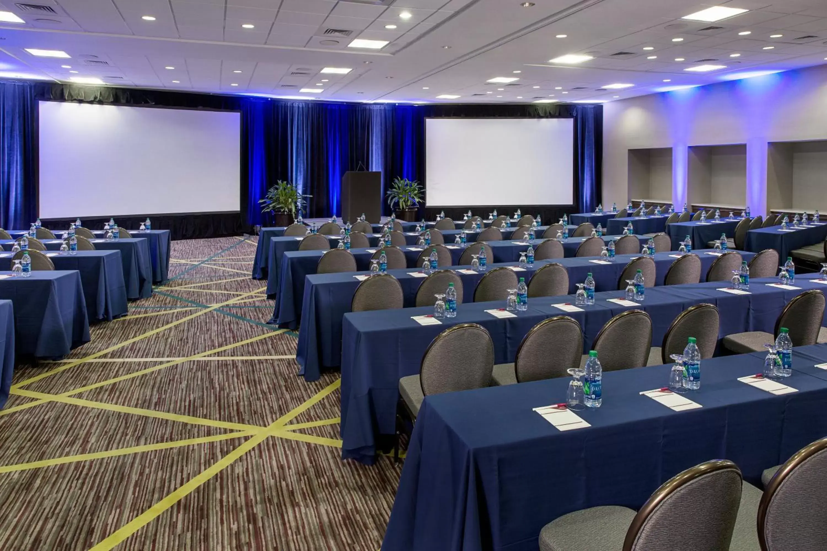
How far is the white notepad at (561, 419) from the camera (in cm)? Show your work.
Endpoints: (533, 409), (590, 425)
Real size ≈ 23.0 cm
Size in pixels = sqrt((590 - 533)^2 + (425 - 409)^2) = 59 px
Focal length ≈ 630 px
Distance = focal length * real size / size in pixels = 630 * 23.0 / 59 = 245.6 cm
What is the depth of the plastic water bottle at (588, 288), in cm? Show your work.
Endpoints: (589, 272), (589, 304)
Real size ≈ 24.1 cm
Size in pixels = 304 - 272 = 32 px
Distance = focal length * real size / size in pixels = 630 * 24.1 / 32 = 474.5 cm
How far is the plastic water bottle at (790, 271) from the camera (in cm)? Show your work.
Endpoints: (787, 257), (793, 283)
Real size ≈ 23.1 cm
Size in pixels = sqrt((793 - 787)^2 + (283 - 257)^2) = 27 px
Distance = focal length * real size / size in pixels = 630 * 23.1 / 27 = 539.0 cm
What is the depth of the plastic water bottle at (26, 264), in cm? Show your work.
Endpoints: (25, 250), (26, 276)
Real size ≈ 23.8 cm
Size in pixels = sqrt((26 - 25)^2 + (276 - 250)^2) = 26 px
Distance = focal length * real size / size in pixels = 630 * 23.8 / 26 = 576.7 cm
